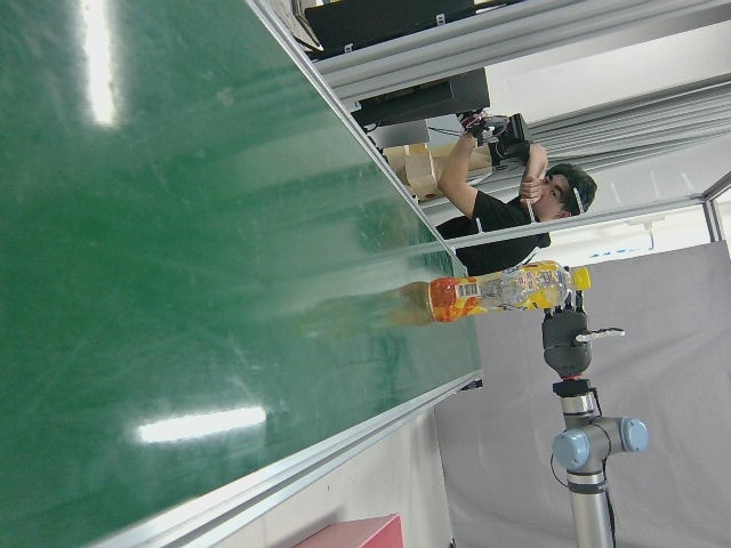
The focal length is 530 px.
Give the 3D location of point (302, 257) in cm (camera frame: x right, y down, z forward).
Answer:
(-3.9, -1.0, 31.3)

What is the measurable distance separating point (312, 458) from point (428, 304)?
49.3 cm

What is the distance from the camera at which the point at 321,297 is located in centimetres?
33.5

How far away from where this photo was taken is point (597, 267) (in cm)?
160.5

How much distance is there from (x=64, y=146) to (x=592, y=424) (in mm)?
1259

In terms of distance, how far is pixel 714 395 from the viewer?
4.810 feet

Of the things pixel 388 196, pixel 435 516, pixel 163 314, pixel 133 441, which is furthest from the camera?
pixel 435 516

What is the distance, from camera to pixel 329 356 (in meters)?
0.33

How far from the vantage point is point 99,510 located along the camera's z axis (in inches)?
5.75

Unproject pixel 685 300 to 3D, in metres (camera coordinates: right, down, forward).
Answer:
(0.920, 0.078, 1.518)

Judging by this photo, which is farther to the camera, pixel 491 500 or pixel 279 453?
pixel 491 500

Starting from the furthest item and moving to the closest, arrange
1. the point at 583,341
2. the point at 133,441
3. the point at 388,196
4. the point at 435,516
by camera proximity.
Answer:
1. the point at 435,516
2. the point at 583,341
3. the point at 388,196
4. the point at 133,441

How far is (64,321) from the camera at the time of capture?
0.477ft

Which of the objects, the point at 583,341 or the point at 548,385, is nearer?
the point at 583,341

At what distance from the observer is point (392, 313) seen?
525 millimetres

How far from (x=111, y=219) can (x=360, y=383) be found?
0.25 metres

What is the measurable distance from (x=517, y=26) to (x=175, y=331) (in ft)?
1.79

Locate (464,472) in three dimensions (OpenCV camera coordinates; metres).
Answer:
(0.305, 0.624, 1.657)

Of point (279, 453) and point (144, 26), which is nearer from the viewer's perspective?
point (144, 26)

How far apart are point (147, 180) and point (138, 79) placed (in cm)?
4.0

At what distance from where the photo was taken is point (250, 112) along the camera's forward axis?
0.28m

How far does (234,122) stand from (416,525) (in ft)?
3.96

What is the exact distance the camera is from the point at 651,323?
1.54 m
